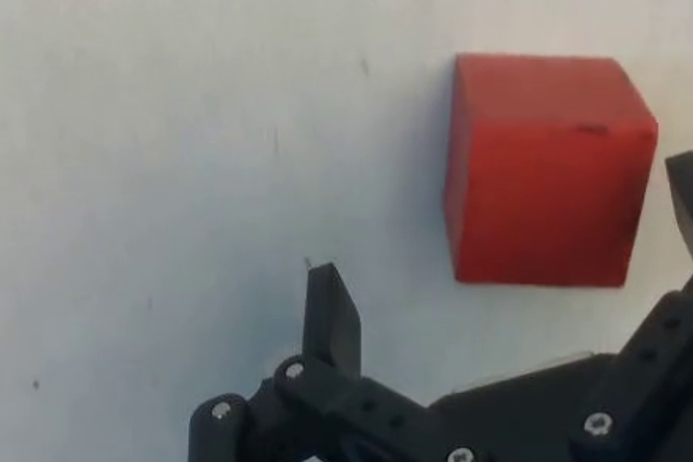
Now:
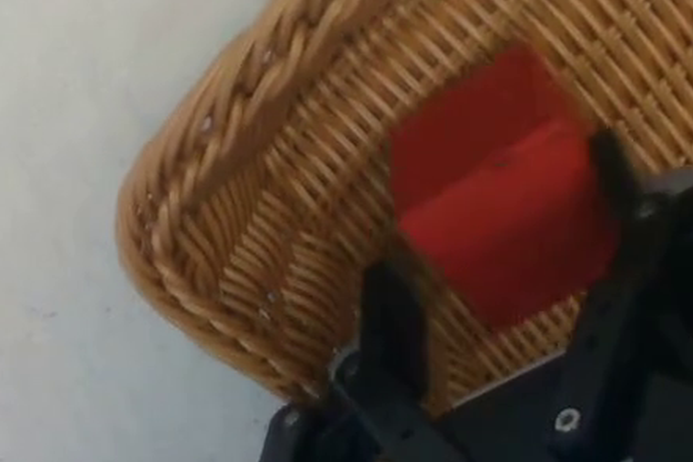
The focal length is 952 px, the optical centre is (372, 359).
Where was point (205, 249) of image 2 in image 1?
out of view
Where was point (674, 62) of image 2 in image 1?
out of view
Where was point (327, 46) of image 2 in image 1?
out of view
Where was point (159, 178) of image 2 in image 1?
out of view
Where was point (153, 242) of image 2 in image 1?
out of view
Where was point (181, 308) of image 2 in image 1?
out of view
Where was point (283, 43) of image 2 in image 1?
out of view
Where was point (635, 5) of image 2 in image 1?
out of view
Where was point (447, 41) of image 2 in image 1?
out of view
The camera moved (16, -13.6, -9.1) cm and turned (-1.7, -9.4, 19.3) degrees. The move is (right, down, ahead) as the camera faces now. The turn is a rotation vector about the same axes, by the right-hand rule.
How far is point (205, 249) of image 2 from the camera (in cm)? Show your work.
Same point in image 1: out of view, so can't triangulate
Depth by eye ≈ 26.6 cm
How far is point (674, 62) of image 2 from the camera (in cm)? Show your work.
Same point in image 1: out of view, so can't triangulate
Depth by eye ≈ 28.8 cm
